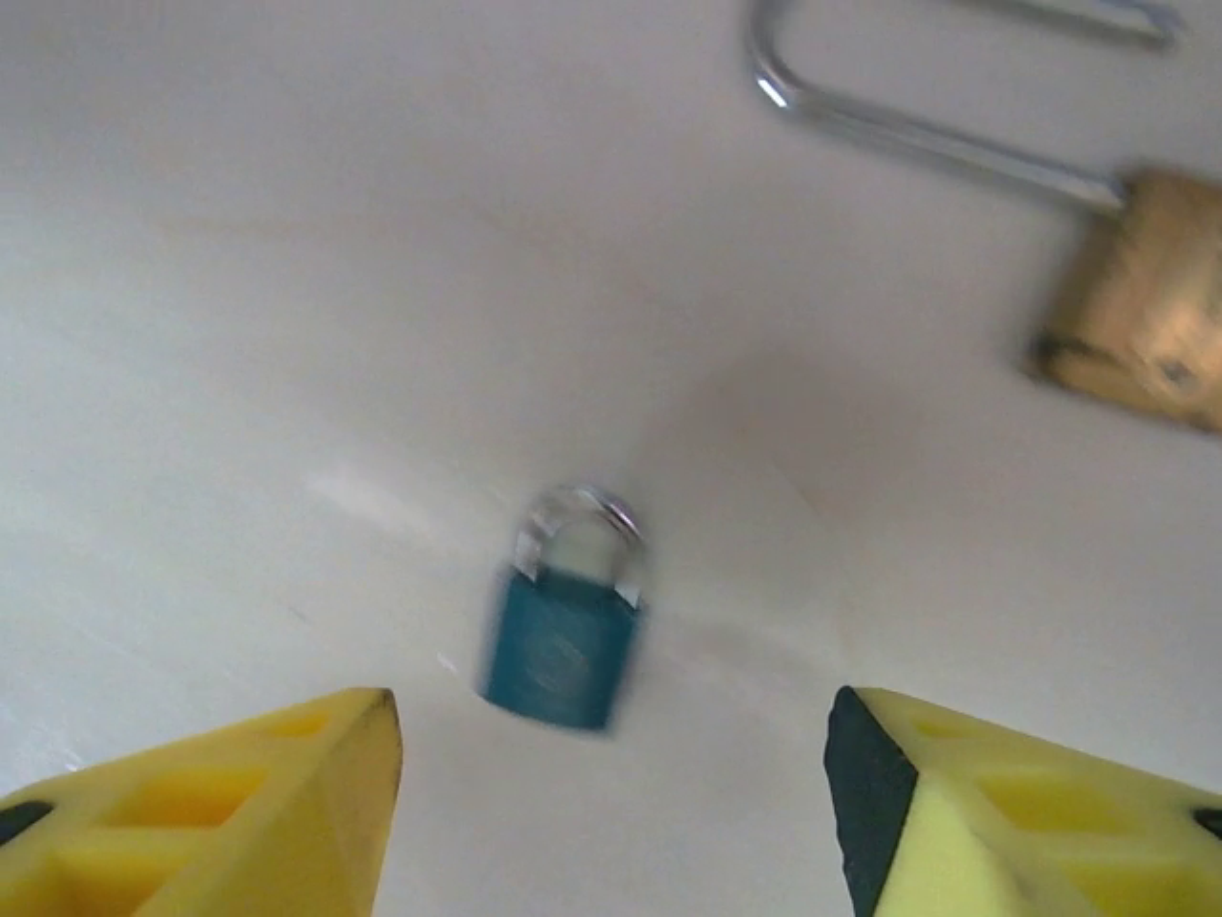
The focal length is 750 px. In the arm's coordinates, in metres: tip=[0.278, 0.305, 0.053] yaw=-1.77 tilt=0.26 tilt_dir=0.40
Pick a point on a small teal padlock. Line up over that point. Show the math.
Small teal padlock: pixel (566, 625)
Spot straight below the gripper: (649, 597)
Error right in the image ≈ -0.014 m
Error up in the image ≈ -0.003 m
Image right, in the arm's axes = (cos(yaw), sin(yaw)) = (cos(-1.77), sin(-1.77)) = (-0.198, -0.980)
Image up, in the arm's axes = (-sin(yaw), cos(yaw)) = (0.980, -0.198)
Move = error right · image right + error up · image up = -0.014 · (-0.198, -0.980) + (-0.003) · (0.980, -0.198) = (0.000, 0.014) m
Goal = tip + move = (0.278, 0.305) + (0.000, 0.014) = (0.278, 0.319) m
Distance to move = √(0.000² + 0.014²) = 0.014 m
Lined up before the move (within 0.02 m)? 0.014 < 0.02, so yes
